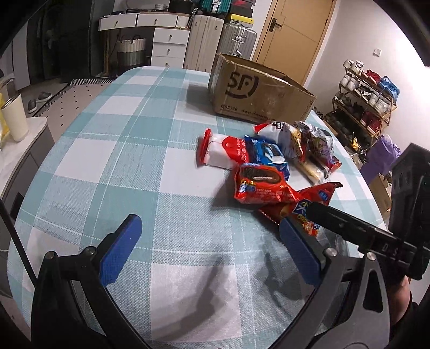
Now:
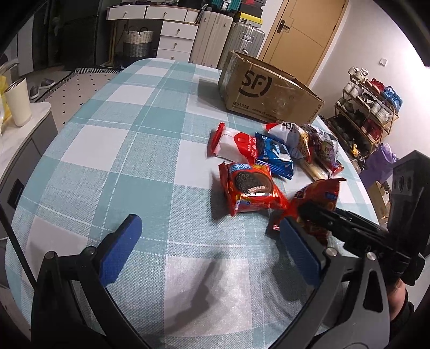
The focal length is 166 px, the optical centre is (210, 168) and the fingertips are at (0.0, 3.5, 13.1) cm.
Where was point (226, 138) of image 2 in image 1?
[214, 146]
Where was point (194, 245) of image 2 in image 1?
[179, 253]
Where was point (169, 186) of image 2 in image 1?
[155, 195]
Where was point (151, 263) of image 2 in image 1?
[137, 270]
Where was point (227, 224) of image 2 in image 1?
[213, 231]
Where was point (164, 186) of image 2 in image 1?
[149, 195]
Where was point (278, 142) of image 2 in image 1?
[270, 144]
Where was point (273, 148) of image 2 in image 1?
[266, 152]
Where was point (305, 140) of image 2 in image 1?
[297, 138]
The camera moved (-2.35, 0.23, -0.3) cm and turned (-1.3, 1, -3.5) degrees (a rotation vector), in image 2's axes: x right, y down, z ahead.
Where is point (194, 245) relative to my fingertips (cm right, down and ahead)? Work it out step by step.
Same point in image 1: (179, 253)
Lens distortion: too large to triangulate
Estimated depth ≈ 15.7 cm
Right of the camera ≈ -1.7 cm
Down from the camera ≈ 7.9 cm
From the fingertips = (right, down, depth) - fingertips = (-1.7, 7.9, 15.7) - (0.0, 3.5, 13.1) = (-1.7, 4.4, 2.6) cm
Between the fingers? no
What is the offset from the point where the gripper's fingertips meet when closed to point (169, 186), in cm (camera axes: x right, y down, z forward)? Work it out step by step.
Same point in image 1: (155, 195)
Lens distortion: too large to triangulate
Estimated depth ≈ 19.4 cm
Right of the camera = (x - centre x) · depth / focal length = (169 - 210) · 19.4 / 166 = -4.8 cm
Down from the camera = (y - centre y) · depth / focal length = (186 - 168) · 19.4 / 166 = 2.1 cm
From the fingertips = (right, down, depth) - fingertips = (-4.8, 2.1, 19.4) - (0.0, 3.5, 13.1) = (-4.8, -1.4, 6.3) cm
Between the fingers? no
